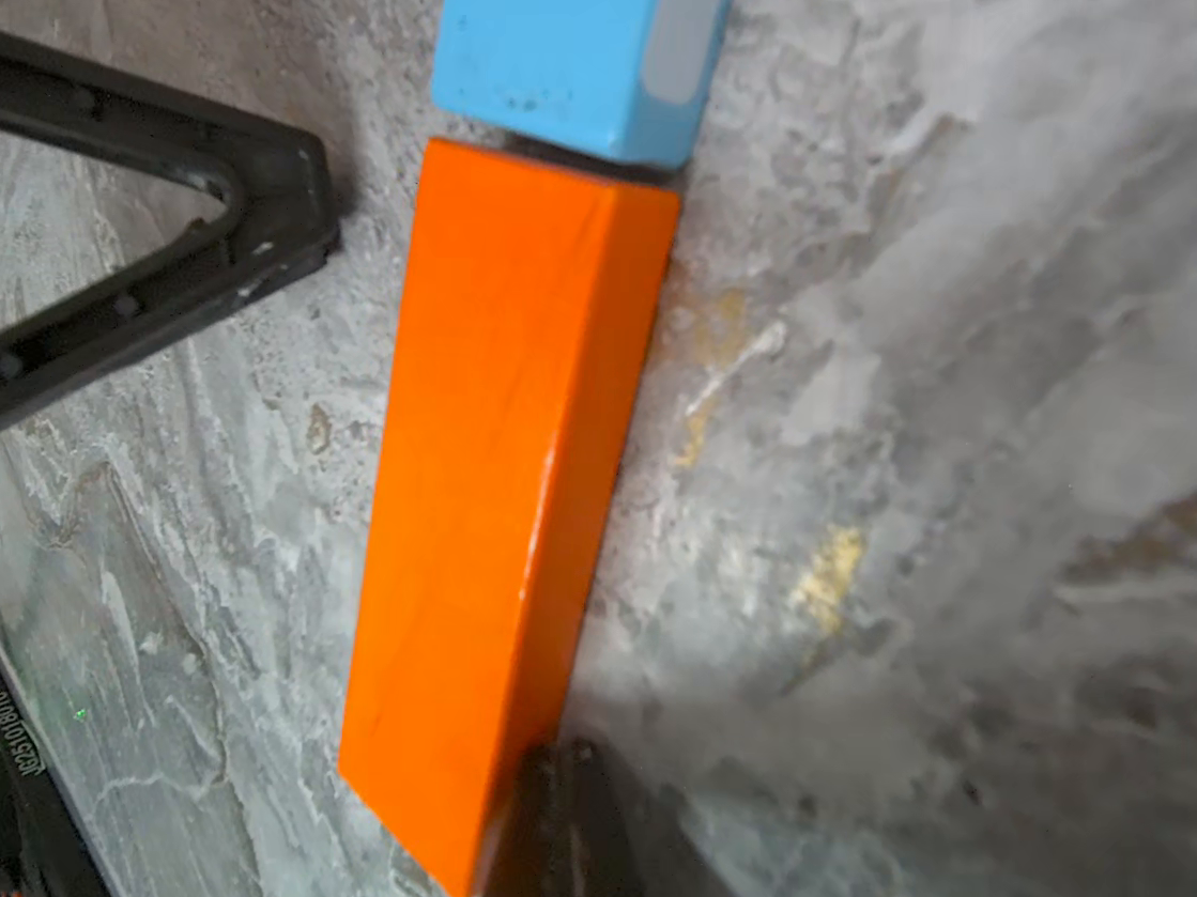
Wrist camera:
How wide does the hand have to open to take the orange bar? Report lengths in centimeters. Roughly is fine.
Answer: 3 cm
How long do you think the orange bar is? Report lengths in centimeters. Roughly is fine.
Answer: 8 cm
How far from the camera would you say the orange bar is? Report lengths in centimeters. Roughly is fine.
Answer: 7 cm
